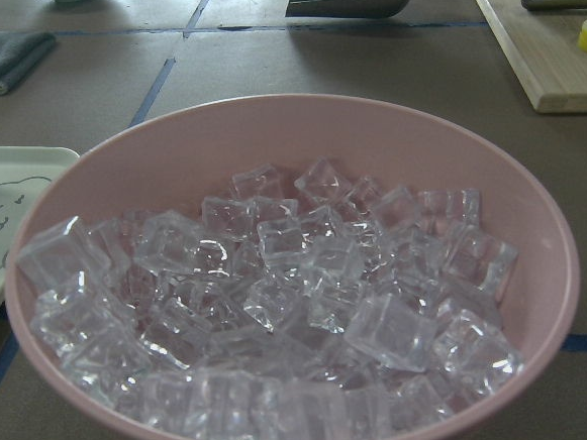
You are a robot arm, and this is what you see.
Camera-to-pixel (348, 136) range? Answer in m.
I'd estimate 0.249 metres.
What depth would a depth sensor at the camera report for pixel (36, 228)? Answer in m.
Roughly 0.188 metres from the viewpoint.
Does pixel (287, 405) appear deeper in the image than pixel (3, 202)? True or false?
False
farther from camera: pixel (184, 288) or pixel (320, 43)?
That's pixel (320, 43).
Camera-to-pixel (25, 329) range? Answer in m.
It's roughly 0.149 metres from the lens.
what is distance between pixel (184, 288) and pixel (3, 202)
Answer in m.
That's roughly 0.212 metres.
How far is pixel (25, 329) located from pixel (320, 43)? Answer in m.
Roughly 0.441 metres.
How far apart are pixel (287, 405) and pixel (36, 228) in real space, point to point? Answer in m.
~0.122 metres
